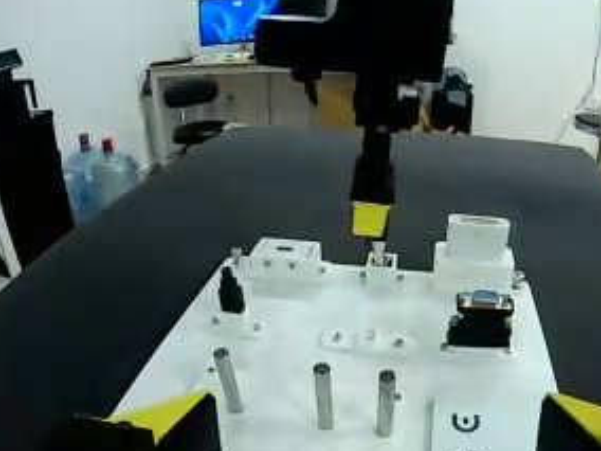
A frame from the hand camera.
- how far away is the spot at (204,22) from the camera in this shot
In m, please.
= 2.91
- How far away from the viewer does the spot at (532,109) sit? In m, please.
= 2.79
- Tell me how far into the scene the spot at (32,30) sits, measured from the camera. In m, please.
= 1.75
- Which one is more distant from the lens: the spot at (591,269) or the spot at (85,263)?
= spot at (85,263)
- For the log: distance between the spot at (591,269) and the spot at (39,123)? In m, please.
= 1.84
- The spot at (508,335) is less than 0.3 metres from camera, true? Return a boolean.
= true
